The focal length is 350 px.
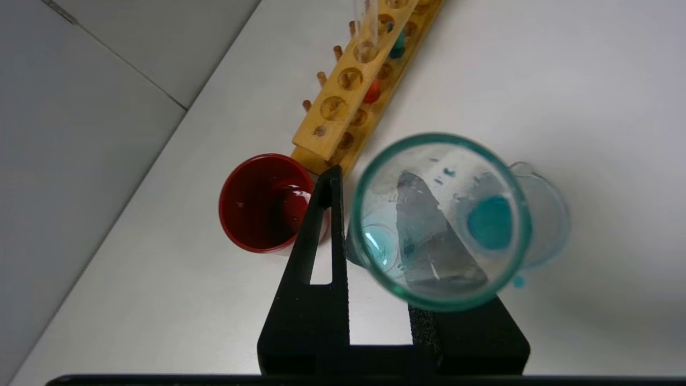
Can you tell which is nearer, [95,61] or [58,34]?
[58,34]

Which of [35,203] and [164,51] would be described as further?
[164,51]

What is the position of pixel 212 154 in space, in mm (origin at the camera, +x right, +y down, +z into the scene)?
(-147, -41, 400)

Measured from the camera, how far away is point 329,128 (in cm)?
28.5

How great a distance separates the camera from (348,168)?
1.159 ft

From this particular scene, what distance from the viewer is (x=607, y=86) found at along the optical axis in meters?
0.339

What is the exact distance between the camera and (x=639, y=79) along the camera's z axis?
1.098 feet

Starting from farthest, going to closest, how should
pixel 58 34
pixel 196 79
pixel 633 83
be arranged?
pixel 196 79, pixel 633 83, pixel 58 34

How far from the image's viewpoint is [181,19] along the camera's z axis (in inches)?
14.10

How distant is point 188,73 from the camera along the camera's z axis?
39.8 cm

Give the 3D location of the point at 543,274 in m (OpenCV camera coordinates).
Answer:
(0.183, 0.076, 0.309)

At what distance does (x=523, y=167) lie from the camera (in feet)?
1.099

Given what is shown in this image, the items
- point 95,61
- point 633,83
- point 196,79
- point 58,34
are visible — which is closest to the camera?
point 58,34

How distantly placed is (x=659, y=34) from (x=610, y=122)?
0.106 m

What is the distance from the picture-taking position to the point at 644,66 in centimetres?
33.7

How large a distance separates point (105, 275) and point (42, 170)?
5.48 inches

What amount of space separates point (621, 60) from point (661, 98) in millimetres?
51

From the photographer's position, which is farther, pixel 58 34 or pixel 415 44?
pixel 415 44

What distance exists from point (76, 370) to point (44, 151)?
23.7 cm

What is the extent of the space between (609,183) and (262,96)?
0.367 m

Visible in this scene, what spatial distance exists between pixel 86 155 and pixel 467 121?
1.255 ft

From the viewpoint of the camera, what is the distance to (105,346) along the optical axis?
0.367 m

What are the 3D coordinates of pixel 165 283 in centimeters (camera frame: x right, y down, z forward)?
(-18.8, 10.1, 37.3)
